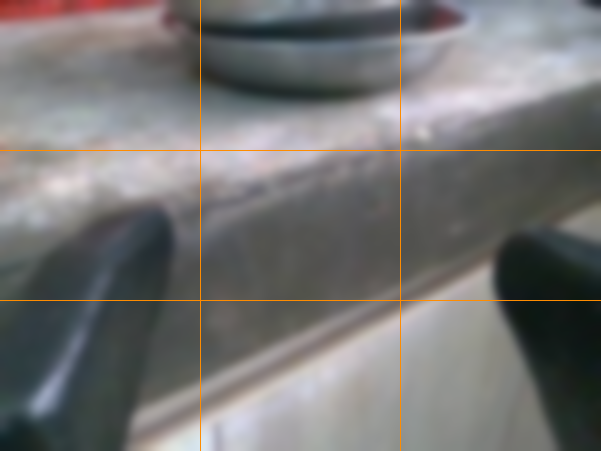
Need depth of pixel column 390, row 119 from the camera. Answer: It's roughly 25.2 centimetres from the lens.
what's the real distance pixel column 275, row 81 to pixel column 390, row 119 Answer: ~5.4 centimetres
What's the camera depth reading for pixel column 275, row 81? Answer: About 26.3 centimetres from the camera.
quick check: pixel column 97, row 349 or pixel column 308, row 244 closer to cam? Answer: Pixel column 97, row 349, by the look of it.
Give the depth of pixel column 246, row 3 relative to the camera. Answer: The depth is 25.2 centimetres.
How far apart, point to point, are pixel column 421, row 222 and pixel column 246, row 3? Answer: Approximately 12.1 centimetres.
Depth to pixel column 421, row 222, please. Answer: Pixel column 421, row 222 sits about 26.5 centimetres away.
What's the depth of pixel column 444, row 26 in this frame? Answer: Its depth is about 30.3 centimetres.
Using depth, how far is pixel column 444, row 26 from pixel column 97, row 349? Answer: Roughly 28.0 centimetres in a straight line.
